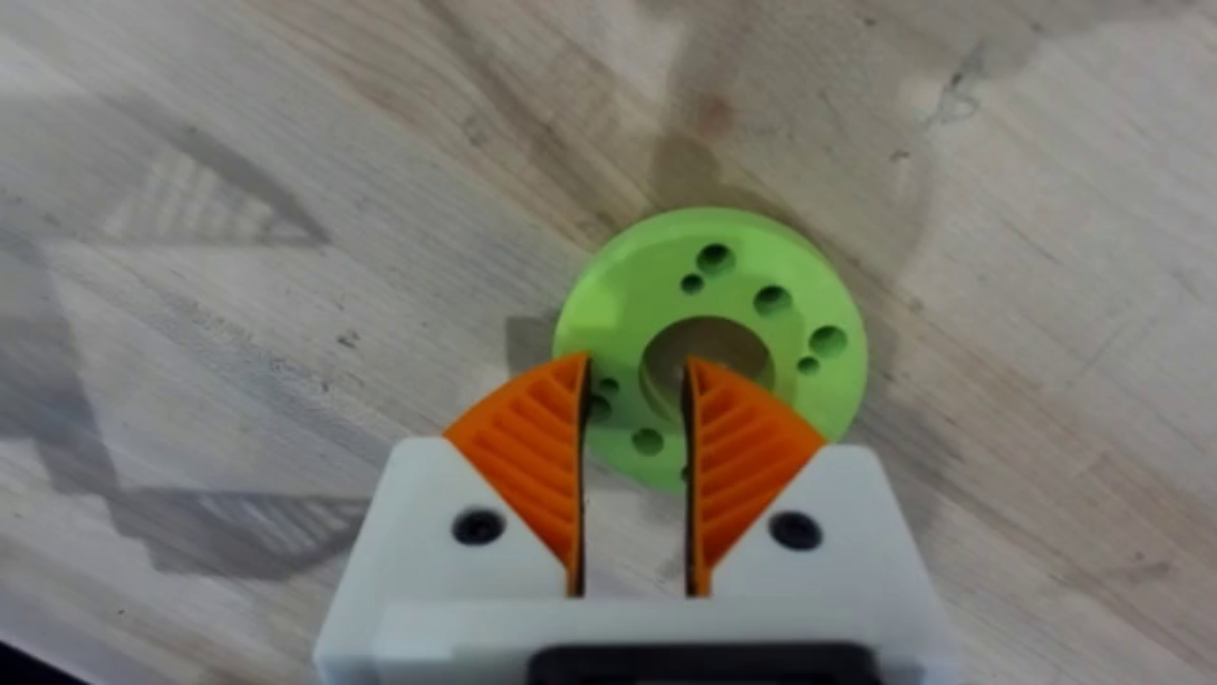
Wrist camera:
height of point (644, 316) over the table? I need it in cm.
2.0 cm
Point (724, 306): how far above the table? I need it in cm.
1.9 cm
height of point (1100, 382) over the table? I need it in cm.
0.0 cm
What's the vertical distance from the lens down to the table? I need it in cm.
19.3 cm
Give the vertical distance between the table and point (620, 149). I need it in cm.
0.0 cm
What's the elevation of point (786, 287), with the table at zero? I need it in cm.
1.9 cm
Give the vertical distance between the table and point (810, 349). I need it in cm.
1.9 cm
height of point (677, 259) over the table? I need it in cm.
2.0 cm
